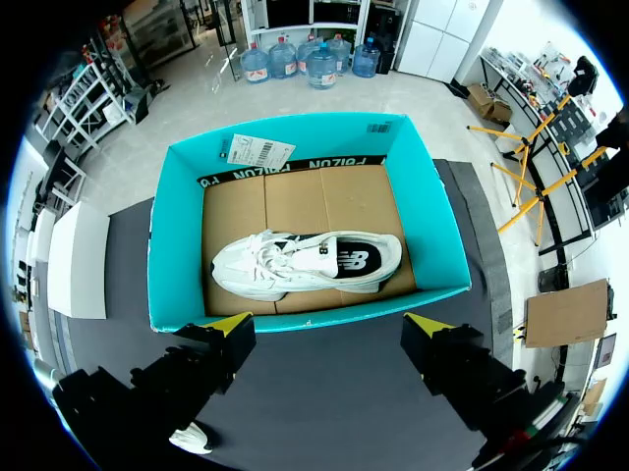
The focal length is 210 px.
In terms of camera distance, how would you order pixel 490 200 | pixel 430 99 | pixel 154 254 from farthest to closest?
pixel 430 99 > pixel 490 200 > pixel 154 254

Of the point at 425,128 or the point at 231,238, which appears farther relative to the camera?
the point at 425,128

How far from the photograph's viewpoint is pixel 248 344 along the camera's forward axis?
0.322 ft

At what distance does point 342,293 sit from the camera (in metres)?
0.338

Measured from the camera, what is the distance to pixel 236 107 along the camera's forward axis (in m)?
1.479

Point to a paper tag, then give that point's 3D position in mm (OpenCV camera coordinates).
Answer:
(257,149), at (-122, -157, 313)

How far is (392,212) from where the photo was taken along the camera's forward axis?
388 millimetres

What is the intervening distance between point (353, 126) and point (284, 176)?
172 mm

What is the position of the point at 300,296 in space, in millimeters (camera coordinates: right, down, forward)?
(-48, 92, 333)

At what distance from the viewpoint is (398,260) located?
0.252 metres

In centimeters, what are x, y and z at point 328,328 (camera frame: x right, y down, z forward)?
(-0.1, 14.7, 32.9)

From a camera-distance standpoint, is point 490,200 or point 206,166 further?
point 490,200

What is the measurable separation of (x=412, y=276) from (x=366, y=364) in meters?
0.180

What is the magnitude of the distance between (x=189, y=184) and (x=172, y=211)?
0.263 ft

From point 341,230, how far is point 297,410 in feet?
1.159

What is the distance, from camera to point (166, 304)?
0.680 ft

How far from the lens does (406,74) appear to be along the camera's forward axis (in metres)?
1.840

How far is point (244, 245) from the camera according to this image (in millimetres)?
292
